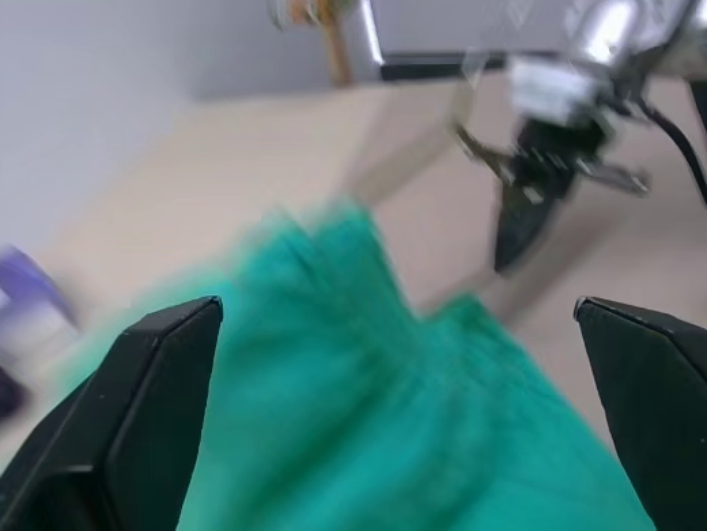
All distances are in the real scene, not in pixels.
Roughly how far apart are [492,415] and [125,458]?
294mm

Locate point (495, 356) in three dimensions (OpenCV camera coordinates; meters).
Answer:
(0.096, 0.061, 0.359)

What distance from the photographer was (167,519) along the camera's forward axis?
74 mm

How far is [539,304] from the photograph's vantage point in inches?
15.73

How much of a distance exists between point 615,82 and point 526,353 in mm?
177

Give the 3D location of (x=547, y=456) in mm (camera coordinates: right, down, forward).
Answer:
(111, 110, 301)

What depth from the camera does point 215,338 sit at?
0.100m

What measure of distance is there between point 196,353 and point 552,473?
10.55 inches

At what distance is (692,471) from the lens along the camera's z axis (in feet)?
0.230

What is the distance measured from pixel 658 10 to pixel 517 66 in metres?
0.081

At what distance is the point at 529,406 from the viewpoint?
32.7 cm

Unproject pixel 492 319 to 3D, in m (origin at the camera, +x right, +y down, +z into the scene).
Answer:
(0.103, 0.040, 0.395)

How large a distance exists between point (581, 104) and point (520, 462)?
212mm

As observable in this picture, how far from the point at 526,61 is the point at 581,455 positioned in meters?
0.237

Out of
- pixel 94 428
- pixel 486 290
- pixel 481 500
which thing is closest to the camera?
pixel 94 428

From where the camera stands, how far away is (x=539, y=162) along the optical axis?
342 millimetres

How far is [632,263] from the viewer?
0.403 m

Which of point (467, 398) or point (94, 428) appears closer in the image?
point (94, 428)

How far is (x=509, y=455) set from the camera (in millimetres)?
305

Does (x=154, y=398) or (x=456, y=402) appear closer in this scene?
(x=154, y=398)

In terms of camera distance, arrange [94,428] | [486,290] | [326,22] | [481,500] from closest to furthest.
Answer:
[94,428] < [481,500] < [486,290] < [326,22]

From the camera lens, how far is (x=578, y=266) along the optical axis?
416mm

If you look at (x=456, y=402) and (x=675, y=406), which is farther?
(x=456, y=402)
